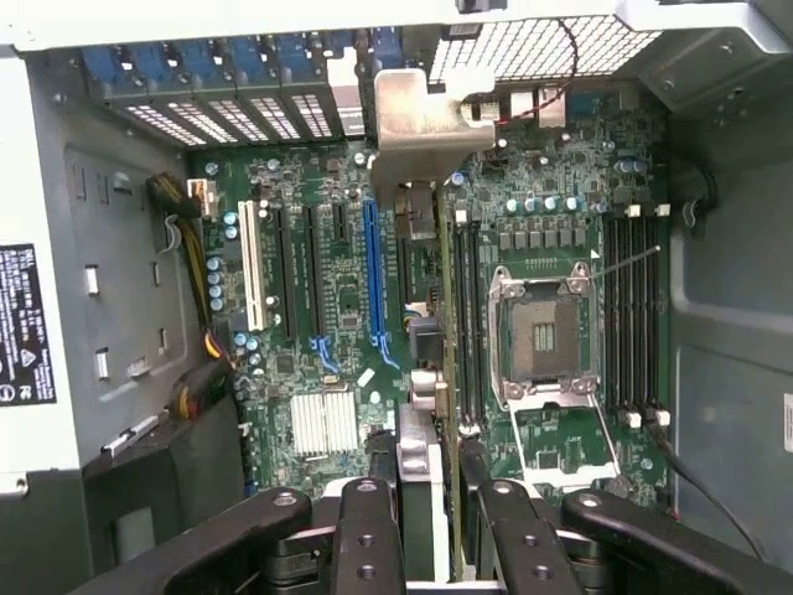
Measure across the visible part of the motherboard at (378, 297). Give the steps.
Actual size ≈ 31.6 cm
Edge pixels: (210, 296), (667, 299)
Size in pixels = √((667 − 210)² + (299 − 296)²) = 457 px
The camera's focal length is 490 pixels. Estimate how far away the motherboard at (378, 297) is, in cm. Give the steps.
Distance = focal length × actual size / size in pixels = 490 × 31.6 / 457 = 33.9 cm
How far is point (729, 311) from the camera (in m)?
0.287
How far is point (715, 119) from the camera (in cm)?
28.4
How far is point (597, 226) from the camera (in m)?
0.336
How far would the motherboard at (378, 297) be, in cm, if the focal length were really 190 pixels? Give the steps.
Distance = focal length × actual size / size in pixels = 190 × 31.6 / 457 = 13.1 cm
